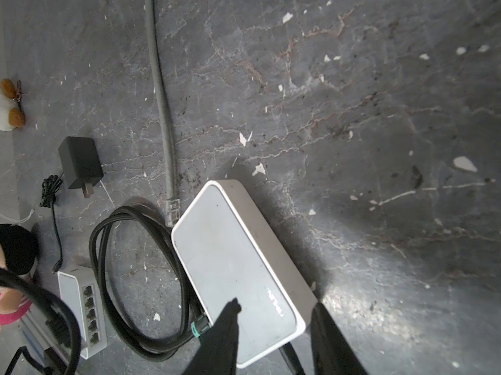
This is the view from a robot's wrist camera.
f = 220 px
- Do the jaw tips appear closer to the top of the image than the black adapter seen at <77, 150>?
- no
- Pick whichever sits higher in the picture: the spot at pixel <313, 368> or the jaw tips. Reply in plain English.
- In the picture, the jaw tips appear higher than the spot at pixel <313, 368>.
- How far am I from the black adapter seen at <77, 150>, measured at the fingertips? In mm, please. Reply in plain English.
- approx 293 millimetres
